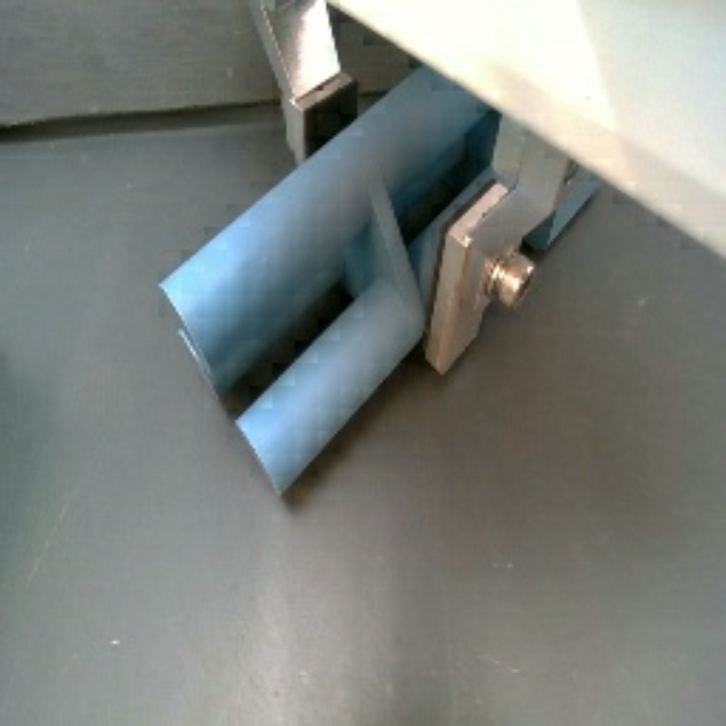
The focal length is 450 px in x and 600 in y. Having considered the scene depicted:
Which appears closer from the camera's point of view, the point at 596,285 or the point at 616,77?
the point at 616,77

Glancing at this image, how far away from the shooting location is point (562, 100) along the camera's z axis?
0.215 feet

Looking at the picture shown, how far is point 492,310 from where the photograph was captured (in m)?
0.151

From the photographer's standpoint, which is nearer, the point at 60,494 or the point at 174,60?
the point at 60,494

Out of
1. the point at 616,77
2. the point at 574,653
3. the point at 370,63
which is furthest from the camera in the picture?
the point at 370,63

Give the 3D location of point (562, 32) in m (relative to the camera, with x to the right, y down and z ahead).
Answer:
(0.031, -0.037, 0.064)

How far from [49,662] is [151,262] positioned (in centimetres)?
10.5

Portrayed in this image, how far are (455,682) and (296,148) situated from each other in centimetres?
12.7

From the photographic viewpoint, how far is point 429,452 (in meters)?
0.130

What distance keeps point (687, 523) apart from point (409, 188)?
0.336 ft

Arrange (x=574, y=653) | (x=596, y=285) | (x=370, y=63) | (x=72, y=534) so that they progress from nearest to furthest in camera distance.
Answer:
1. (x=574, y=653)
2. (x=72, y=534)
3. (x=596, y=285)
4. (x=370, y=63)

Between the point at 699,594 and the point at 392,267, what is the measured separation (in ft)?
0.323

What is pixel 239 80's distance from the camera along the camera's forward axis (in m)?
0.200

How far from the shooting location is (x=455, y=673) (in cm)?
10.5

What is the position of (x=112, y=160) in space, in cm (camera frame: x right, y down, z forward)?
(-11.1, -7.1, 20.2)

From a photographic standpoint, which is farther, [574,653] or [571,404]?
[571,404]

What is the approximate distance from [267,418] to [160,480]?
0.144ft

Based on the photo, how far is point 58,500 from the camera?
0.131 meters

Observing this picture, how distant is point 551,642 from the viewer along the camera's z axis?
10.7 centimetres

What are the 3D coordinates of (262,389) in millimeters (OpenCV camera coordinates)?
(-30, 6, 143)

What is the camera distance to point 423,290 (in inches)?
5.07

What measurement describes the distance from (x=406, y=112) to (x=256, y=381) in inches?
3.03

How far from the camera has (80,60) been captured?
0.662 feet
